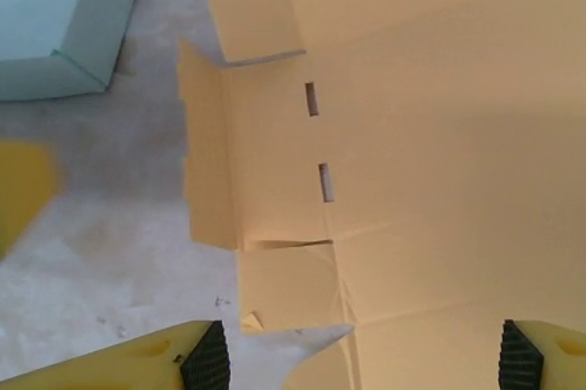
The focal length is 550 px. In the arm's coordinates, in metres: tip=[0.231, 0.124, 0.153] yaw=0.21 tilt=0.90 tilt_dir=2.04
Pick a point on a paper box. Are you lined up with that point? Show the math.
Paper box: at (22, 7)
Where the gripper would land, going straight down: (472, 364)
Offset right in the image ≈ -0.238 m
Offset up in the image ≈ 0.197 m
Image right, in the arm's axes = (cos(yaw), sin(yaw)) = (cos(0.21), sin(0.21)) = (0.978, 0.208)
Image up, in the arm's axes = (-sin(yaw), cos(yaw)) = (-0.208, 0.978)
Move = offset right × image right + offset up × image up = -0.238 × (0.978, 0.208) + 0.197 × (-0.208, 0.978) = (-0.274, 0.143) m
Target = tip + move = (0.231, 0.124) + (-0.274, 0.143) = (-0.043, 0.267) m
Distance to move = √((-0.274)² + 0.143²) = 0.309 m
Lined up (within 0.02 m)? 0.309 ≥ 0.02, so no
